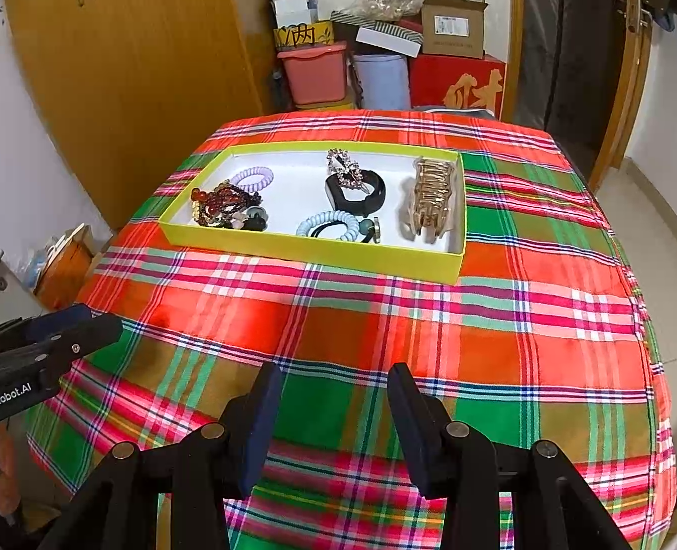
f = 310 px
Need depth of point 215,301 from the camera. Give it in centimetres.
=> The depth is 23.7 centimetres.
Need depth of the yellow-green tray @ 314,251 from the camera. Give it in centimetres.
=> The depth is 23.5 centimetres.
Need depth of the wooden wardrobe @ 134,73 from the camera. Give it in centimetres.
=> The depth is 58.9 centimetres.
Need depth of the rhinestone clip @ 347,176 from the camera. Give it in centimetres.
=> The depth is 29.8 centimetres.
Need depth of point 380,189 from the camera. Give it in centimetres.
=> The depth is 27.5 centimetres.
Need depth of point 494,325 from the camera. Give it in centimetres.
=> The depth is 19.6 centimetres.
